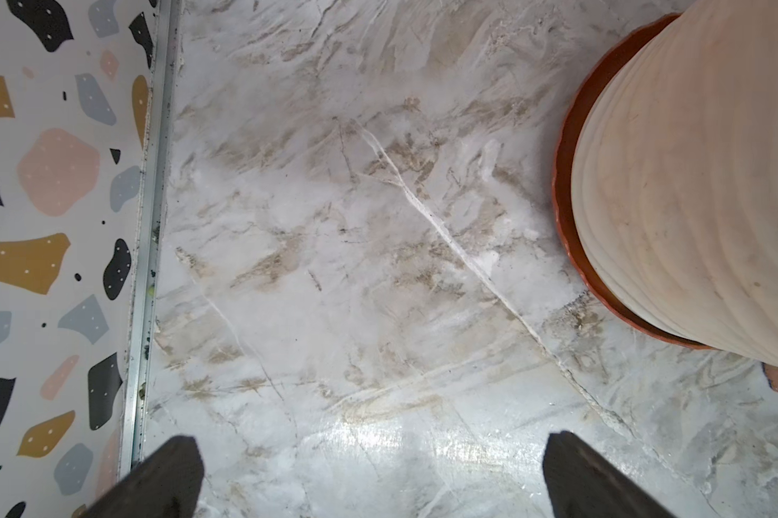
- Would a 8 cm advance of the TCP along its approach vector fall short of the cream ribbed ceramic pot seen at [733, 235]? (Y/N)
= N
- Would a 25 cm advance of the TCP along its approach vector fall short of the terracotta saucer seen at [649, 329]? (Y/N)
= N
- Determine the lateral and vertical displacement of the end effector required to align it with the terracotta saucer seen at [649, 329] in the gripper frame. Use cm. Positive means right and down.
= +18.9, +6.6
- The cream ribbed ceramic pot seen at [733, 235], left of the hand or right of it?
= right
